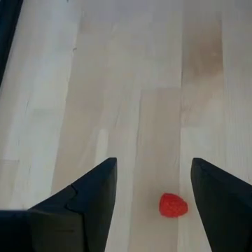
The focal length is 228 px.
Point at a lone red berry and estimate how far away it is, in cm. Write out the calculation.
Location: (173, 205)
Opposite edges: (158, 205), (188, 205)
Size in the image = 188 - 158 = 30 px
Real size ≈ 2.8 cm
Distance = focal length · real size / size in the image = 228 · 2.8 / 30 = 21.3 cm
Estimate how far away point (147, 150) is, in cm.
24.7
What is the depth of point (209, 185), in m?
0.085
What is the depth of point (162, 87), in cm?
26.5
